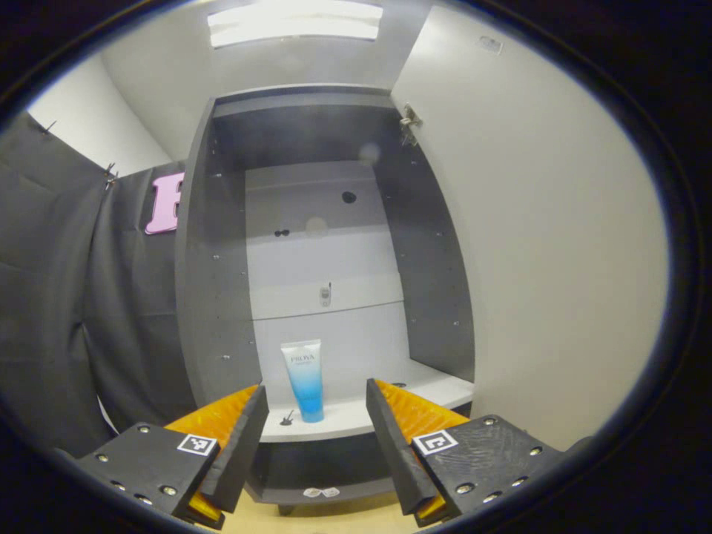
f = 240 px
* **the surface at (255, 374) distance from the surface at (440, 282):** 43.0 cm
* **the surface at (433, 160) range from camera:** 34.7 cm
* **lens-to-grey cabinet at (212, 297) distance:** 29.6 cm
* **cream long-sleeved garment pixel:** no cream long-sleeved garment in this image
